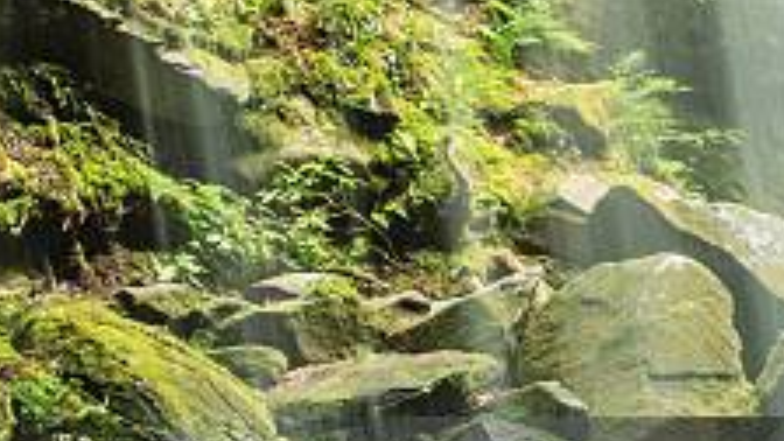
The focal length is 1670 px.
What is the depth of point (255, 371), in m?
6.207
